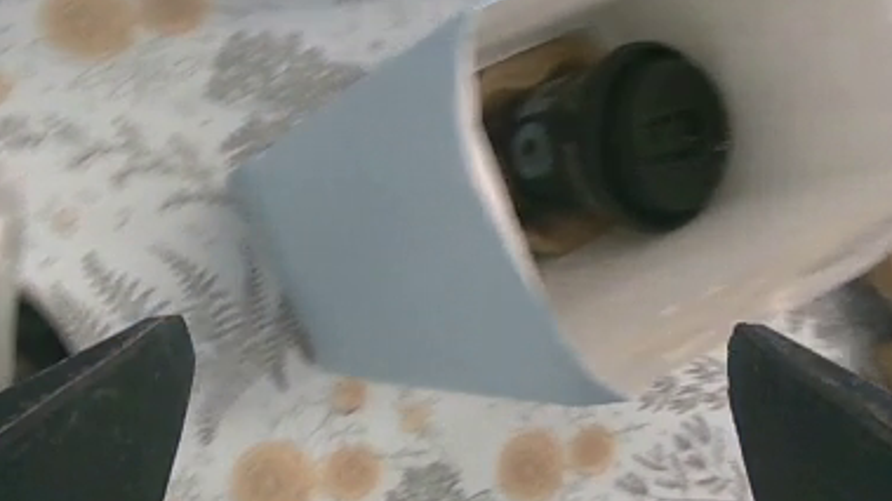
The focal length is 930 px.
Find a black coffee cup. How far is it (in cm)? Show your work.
Position in the image: (620, 142)
Endpoints: (582, 69), (653, 231)
Size in pixels = √((653 - 582)² + (231 - 69)²) = 177 px
Actual size ≈ 8.1 cm
Distance from the camera = focal length × actual size / size in pixels = 930 × 8.1 / 177 = 42.6 cm
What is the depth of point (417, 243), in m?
0.281
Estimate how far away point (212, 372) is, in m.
0.444
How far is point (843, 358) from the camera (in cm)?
63.3
